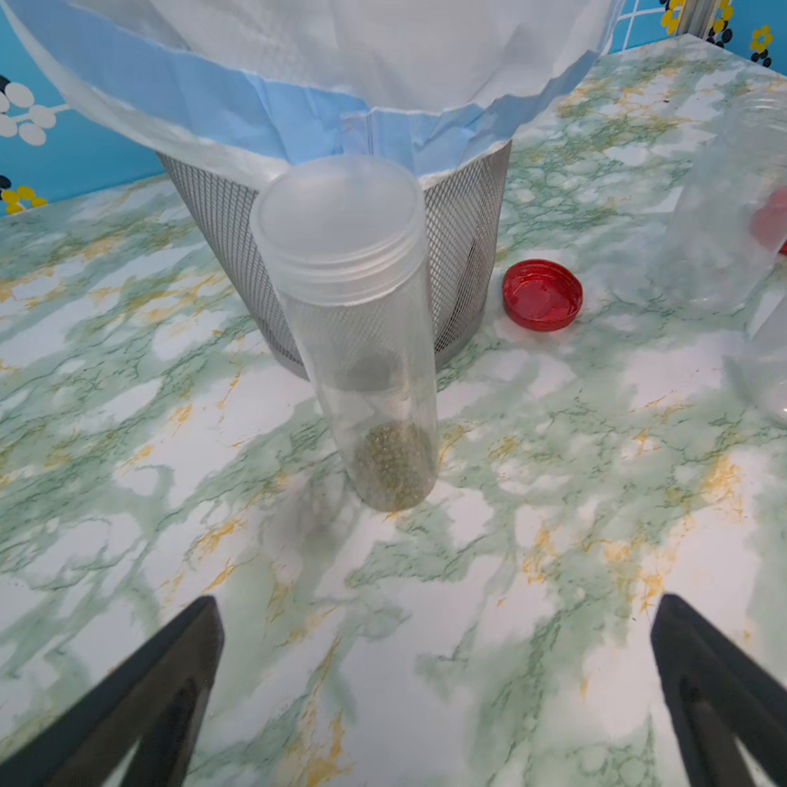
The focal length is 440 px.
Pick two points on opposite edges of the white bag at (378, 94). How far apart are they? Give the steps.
Actual size ≈ 20.2 cm
Edge pixels: (63, 94), (562, 94)
Size in pixels = 562 − 63 = 499 px
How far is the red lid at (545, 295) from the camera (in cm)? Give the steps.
Actual size ≈ 6.2 cm
Edge pixels: (504, 295), (582, 295)
Size in pixels = 582 − 504 = 78 px
Depth = focal length × actual size ÷ size in pixels = 440 × 6.2 ÷ 78 = 35.0 cm
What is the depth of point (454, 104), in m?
0.163
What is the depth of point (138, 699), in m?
0.071
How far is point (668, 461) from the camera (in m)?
0.278
